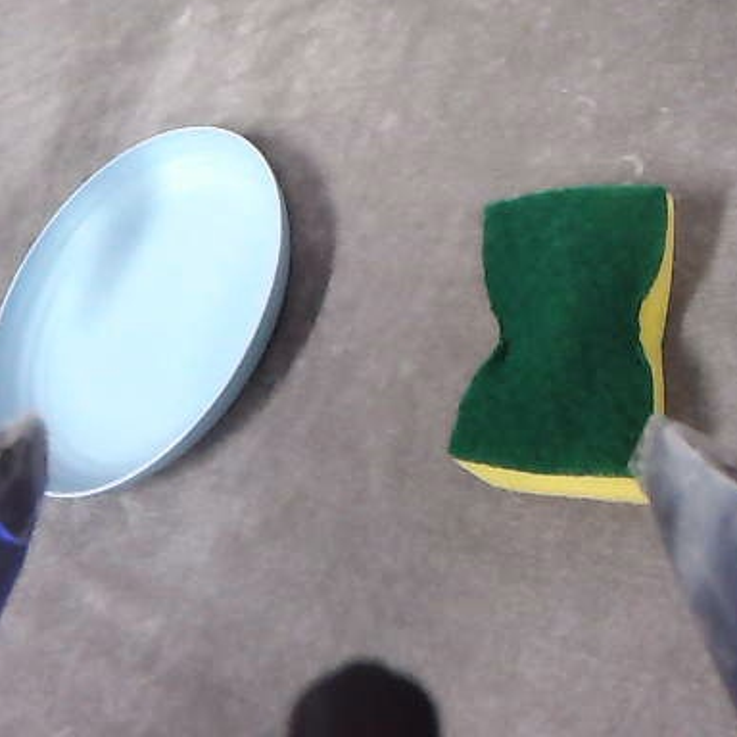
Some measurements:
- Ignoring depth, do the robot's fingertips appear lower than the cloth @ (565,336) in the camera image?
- yes
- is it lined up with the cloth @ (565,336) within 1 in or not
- no
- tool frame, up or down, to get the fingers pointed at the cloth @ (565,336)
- down
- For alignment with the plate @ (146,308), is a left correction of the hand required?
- yes
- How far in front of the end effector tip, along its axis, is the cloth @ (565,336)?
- approximately 13.8 cm
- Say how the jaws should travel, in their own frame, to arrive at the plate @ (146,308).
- 10.7 cm left, 10.9 cm down and 30.4 cm forward
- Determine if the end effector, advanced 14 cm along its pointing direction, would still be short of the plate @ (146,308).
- yes
